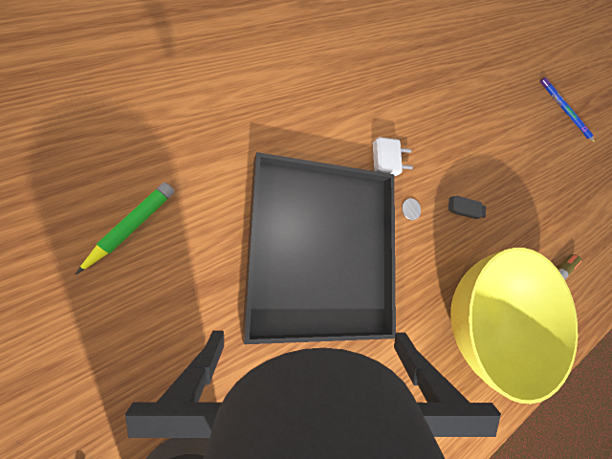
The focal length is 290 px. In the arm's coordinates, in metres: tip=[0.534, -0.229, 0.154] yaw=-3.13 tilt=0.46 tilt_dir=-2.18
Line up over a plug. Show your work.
Plug: at (388, 156)
Going straight down, the gripper lands at: (268, 311)
Error right in the picture ≈ 0.120 m
Error up in the picture ≈ 0.156 m
Picture right, in the arm's axes = (cos(yaw), sin(yaw)) = (cos(-3.13), sin(-3.13)) = (-1.000, -0.012)
Picture up, in the arm's axes = (-sin(yaw), cos(yaw)) = (0.012, -1.000)
Move = error right × picture right + error up × picture up = 0.120 × (-1.000, -0.012) + 0.156 × (0.012, -1.000) = (-0.118, -0.157) m
Target = tip + move = (0.534, -0.229) + (-0.118, -0.157) = (0.416, -0.386) m
Distance to move = √((-0.118)² + (-0.157)²) = 0.196 m
Lined up to begin with (within 0.02 m)? 0.196 ≥ 0.02, so no
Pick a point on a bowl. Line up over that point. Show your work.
Bowl: at (516, 324)
Going straight down, the gripper lands at: (268, 311)
Error right in the picture ≈ 0.285 m
Error up in the picture ≈ -0.021 m
Picture right, in the arm's axes = (cos(yaw), sin(yaw)) = (cos(-3.13), sin(-3.13)) = (-1.000, -0.012)
Picture up, in the arm's axes = (-sin(yaw), cos(yaw)) = (0.012, -1.000)
Move = error right × picture right + error up × picture up = 0.285 × (-1.000, -0.012) + (-0.021) × (0.012, -1.000) = (-0.285, 0.018) m
Target = tip + move = (0.534, -0.229) + (-0.285, 0.018) = (0.249, -0.211) m
Distance to move = √((-0.285)² + 0.018²) = 0.286 m
Lined up to begin with (within 0.02 m)? 0.286 ≥ 0.02, so no
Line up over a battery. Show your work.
Battery: at (569, 265)
Going straight down, the gripper lands at: (268, 311)
Error right in the picture ≈ 0.385 m
Error up in the picture ≈ 0.048 m
Picture right, in the arm's axes = (cos(yaw), sin(yaw)) = (cos(-3.13), sin(-3.13)) = (-1.000, -0.012)
Picture up, in the arm's axes = (-sin(yaw), cos(yaw)) = (0.012, -1.000)
Move = error right × picture right + error up × picture up = 0.385 × (-1.000, -0.012) + 0.048 × (0.012, -1.000) = (-0.384, -0.053) m
Target = tip + move = (0.534, -0.229) + (-0.384, -0.053) = (0.150, -0.282) m
Distance to move = √((-0.384)² + (-0.053)²) = 0.388 m
Lined up to begin with (within 0.02 m)? 0.388 ≥ 0.02, so no
